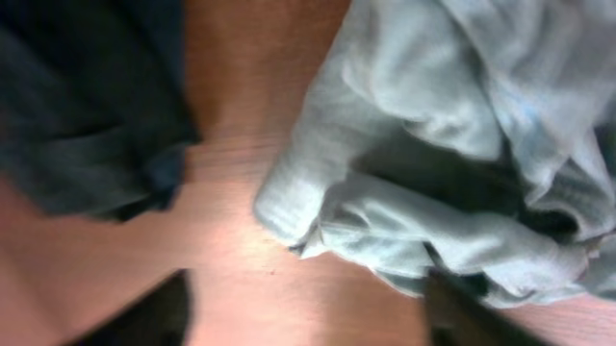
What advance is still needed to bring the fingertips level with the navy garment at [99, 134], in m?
0.106 m
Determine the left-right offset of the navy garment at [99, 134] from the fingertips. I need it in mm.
left 125 mm
